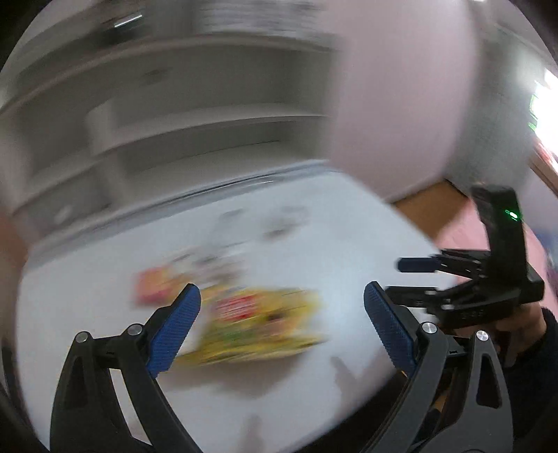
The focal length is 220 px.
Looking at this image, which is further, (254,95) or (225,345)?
(254,95)

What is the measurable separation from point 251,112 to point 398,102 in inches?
36.27

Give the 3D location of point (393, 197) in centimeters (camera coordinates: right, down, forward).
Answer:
(90.6, -23.6, 153.8)

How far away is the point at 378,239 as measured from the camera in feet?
1.139

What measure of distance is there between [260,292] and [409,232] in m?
0.319

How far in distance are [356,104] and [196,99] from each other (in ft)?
2.152

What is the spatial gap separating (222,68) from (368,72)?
0.632 meters

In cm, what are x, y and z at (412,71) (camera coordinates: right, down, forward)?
(71.7, -84.1, 76.1)

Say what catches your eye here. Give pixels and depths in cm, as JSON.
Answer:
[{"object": "smaller red-and-orange packet", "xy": [157, 284], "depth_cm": 21.9}, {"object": "red label", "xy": [238, 307], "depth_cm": 20.9}]

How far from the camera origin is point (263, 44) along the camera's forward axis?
0.365m

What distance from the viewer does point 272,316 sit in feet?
0.679

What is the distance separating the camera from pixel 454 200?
1.929 m

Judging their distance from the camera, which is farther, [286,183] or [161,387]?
[286,183]

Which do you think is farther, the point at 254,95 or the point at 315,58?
the point at 254,95

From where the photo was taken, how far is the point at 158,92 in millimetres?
342

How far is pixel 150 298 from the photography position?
20.4cm

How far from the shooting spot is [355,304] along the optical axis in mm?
254

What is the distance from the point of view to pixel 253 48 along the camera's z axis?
1.257 ft
